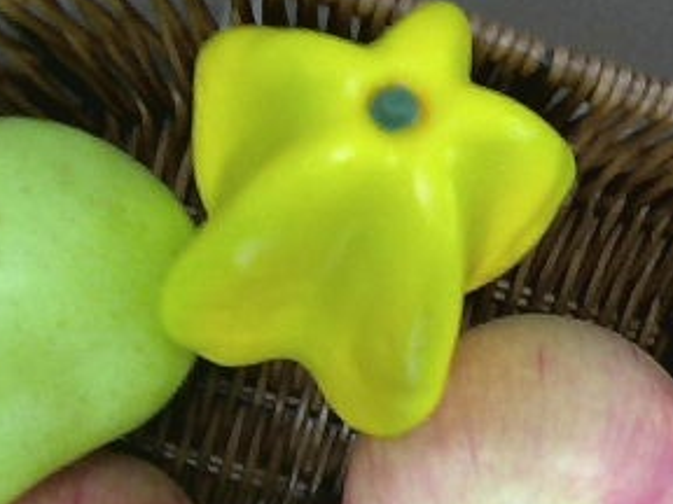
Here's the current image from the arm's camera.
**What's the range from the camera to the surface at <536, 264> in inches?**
10in

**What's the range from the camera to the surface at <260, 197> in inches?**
6in

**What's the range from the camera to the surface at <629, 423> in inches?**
8in

